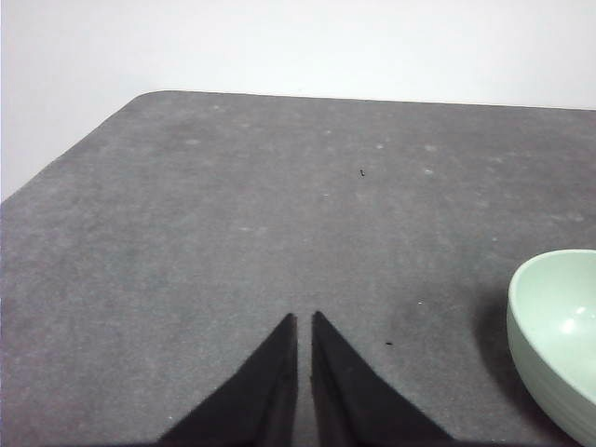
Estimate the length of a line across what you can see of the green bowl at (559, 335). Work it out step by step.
Actual span ~ 10.0 cm
Edge pixels: (551, 251), (551, 419)
Apparent span = 419 - 251 = 168 px
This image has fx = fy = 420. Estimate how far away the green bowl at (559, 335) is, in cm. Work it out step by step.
Distance from the camera = focal length * actual span / apparent span = 420 * 10.0 / 168 = 25.0 cm
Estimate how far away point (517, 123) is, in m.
0.63
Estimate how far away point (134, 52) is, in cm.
66.6
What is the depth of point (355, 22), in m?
0.64
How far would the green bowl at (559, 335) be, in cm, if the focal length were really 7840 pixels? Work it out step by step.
Distance from the camera = focal length * actual span / apparent span = 7840 * 10.0 / 168 = 466.7 cm
